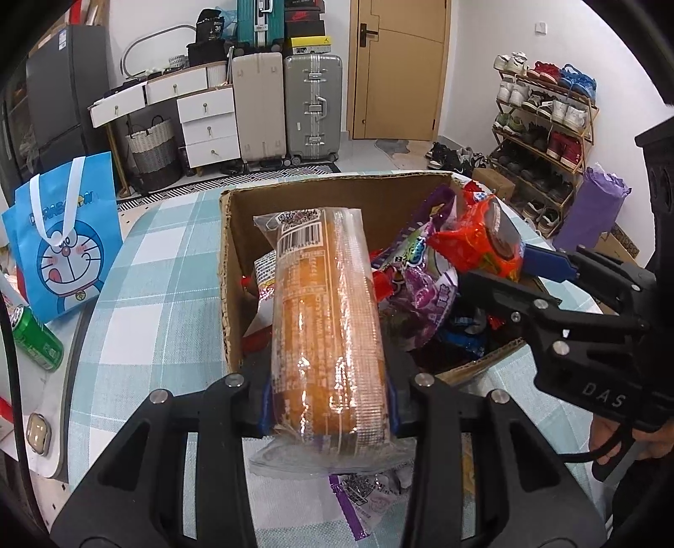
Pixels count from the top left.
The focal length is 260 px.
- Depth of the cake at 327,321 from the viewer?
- ~82mm
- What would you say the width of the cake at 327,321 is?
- ~37mm
